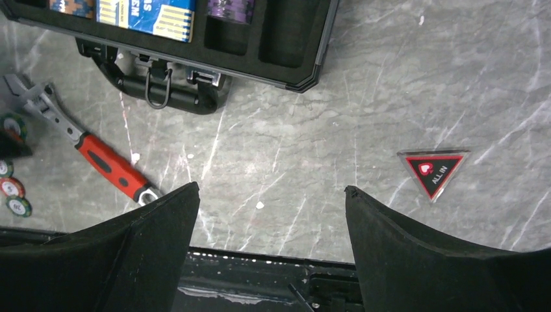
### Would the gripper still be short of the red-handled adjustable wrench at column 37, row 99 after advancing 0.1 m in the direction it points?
yep

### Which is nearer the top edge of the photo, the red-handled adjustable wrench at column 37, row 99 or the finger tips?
the red-handled adjustable wrench at column 37, row 99

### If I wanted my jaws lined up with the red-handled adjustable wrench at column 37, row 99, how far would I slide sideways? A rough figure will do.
left 12 in

